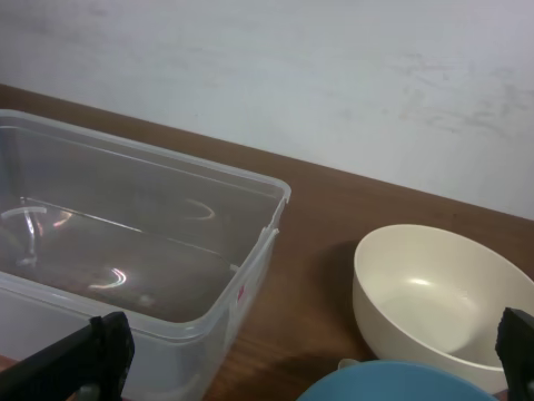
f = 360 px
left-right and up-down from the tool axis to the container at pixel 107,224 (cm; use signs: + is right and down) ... -22, 12
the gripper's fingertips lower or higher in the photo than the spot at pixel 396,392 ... higher
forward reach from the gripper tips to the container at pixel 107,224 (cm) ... 27
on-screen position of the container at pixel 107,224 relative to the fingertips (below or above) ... above
